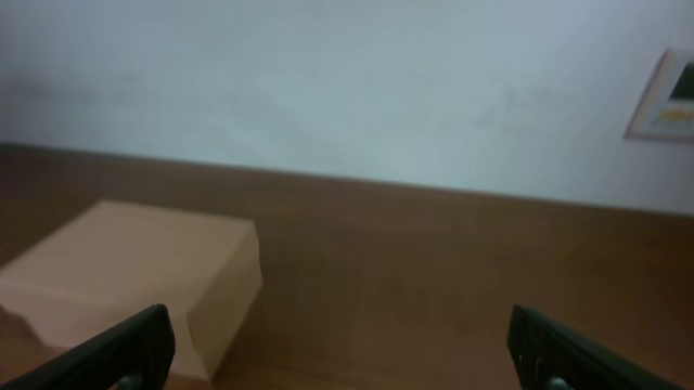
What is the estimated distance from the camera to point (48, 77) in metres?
0.691

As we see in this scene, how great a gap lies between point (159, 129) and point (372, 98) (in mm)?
436

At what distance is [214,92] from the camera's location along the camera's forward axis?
0.647m

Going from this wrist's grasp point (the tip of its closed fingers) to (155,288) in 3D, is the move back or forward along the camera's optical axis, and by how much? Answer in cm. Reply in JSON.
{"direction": "forward", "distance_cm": 20.8}

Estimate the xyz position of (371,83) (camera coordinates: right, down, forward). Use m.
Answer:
(0.046, -0.184, 0.589)

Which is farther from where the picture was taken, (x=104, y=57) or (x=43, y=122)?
(x=43, y=122)

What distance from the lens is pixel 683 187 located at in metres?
0.584

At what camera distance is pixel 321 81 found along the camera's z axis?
1.973 feet

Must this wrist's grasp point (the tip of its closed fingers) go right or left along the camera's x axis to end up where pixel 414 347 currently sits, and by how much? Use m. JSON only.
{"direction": "right", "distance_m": 0.075}

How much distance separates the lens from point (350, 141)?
0.650 m

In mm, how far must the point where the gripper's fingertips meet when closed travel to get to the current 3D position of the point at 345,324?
319

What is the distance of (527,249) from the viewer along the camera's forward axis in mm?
509

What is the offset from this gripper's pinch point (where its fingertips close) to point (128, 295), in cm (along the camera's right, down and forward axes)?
(-18.2, 5.1, 20.1)

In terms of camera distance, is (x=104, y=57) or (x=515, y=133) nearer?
(x=515, y=133)

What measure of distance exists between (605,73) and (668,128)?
0.455ft

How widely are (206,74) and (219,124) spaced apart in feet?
0.309

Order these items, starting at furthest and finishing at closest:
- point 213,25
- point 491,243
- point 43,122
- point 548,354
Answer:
point 43,122 → point 213,25 → point 491,243 → point 548,354

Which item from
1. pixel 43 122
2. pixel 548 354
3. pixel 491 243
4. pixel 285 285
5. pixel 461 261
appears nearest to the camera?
pixel 548 354

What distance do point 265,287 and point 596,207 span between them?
0.571 metres

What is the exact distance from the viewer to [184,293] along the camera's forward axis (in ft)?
0.986

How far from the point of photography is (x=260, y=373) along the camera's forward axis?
13.56 inches

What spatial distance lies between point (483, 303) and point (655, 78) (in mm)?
425

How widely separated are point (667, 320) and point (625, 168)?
0.910 ft

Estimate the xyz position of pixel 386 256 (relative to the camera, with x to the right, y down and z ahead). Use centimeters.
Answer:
(6.0, 8.7, 49.2)

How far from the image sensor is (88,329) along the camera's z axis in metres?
0.323

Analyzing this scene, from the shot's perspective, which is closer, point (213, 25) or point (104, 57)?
point (213, 25)

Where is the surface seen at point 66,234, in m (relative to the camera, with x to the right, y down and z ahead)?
(-0.289, 0.043, 0.364)
